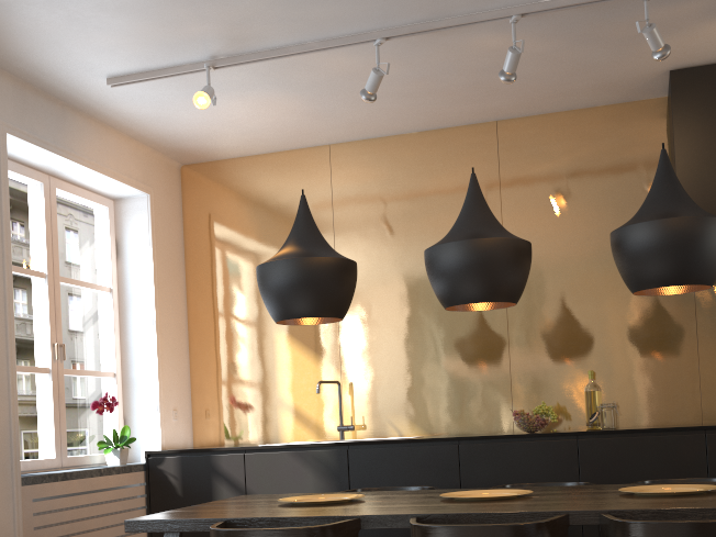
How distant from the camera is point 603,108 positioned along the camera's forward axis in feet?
19.5

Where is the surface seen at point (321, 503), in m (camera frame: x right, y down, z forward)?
(-0.14, 0.91, 3.71)

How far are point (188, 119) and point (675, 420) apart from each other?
10.8ft

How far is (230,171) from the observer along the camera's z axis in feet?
21.6

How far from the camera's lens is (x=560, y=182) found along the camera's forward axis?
19.5 feet

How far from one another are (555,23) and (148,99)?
85.0 inches

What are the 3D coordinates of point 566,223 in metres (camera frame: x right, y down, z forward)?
(1.24, -0.26, 5.90)

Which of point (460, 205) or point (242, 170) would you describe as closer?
point (460, 205)

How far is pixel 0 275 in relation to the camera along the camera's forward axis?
15.3ft

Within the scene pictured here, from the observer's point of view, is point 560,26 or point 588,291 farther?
point 588,291

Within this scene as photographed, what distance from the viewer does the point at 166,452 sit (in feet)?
18.6

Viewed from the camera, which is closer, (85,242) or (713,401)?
(713,401)

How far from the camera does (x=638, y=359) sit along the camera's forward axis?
566 centimetres

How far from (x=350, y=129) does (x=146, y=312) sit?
5.57 feet

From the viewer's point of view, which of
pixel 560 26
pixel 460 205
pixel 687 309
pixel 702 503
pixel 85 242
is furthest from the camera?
pixel 85 242

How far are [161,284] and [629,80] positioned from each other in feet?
9.98

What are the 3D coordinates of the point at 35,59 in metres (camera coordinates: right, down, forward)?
(-1.53, -0.98, 4.76)

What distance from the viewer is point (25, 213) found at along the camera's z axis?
167ft

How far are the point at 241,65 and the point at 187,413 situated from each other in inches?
98.1

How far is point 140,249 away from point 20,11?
2.14m

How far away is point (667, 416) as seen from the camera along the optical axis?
5.57m

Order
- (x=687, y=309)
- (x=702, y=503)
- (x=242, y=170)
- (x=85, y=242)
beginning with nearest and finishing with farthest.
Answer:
(x=702, y=503), (x=687, y=309), (x=242, y=170), (x=85, y=242)

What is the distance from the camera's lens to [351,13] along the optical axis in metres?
4.46
